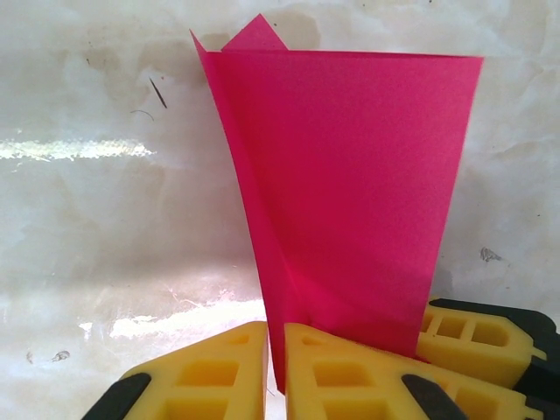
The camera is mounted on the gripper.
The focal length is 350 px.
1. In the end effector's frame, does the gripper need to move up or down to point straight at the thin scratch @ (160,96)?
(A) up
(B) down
A
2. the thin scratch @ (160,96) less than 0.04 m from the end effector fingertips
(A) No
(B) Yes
A
